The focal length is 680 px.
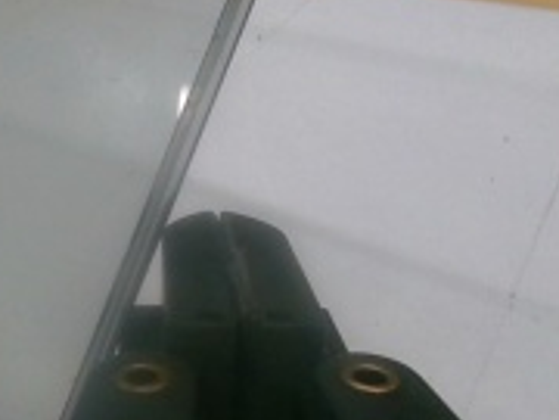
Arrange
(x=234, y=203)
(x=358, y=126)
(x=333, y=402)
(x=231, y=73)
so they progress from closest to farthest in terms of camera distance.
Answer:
(x=333, y=402) < (x=234, y=203) < (x=358, y=126) < (x=231, y=73)

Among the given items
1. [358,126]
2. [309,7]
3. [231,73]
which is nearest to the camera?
[358,126]

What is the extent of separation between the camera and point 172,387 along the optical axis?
69 mm

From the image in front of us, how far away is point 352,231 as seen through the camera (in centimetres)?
20.1

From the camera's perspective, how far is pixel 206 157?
0.229m

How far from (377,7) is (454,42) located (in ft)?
0.135

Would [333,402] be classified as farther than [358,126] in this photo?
No

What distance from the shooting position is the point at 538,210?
20.7 centimetres

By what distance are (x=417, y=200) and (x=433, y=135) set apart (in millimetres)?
33

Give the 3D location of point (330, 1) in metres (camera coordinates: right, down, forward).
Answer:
(0.021, -0.090, 0.307)

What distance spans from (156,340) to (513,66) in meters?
0.217

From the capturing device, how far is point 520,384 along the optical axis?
0.535ft

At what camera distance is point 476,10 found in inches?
11.61

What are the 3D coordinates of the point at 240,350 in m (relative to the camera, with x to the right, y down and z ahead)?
(-0.005, 0.017, 0.079)

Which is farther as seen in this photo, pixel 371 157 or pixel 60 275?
pixel 371 157

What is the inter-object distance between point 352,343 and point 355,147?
80 mm

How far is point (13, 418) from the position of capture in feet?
0.505

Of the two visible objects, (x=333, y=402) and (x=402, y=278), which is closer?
(x=333, y=402)

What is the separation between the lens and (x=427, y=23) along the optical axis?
0.946ft

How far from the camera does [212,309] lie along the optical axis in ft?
0.268

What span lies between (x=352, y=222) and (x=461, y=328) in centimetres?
4.5

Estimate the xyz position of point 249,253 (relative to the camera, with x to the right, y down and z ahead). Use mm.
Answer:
(-5, 6, 98)

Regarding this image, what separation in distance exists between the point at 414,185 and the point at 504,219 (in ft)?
0.090
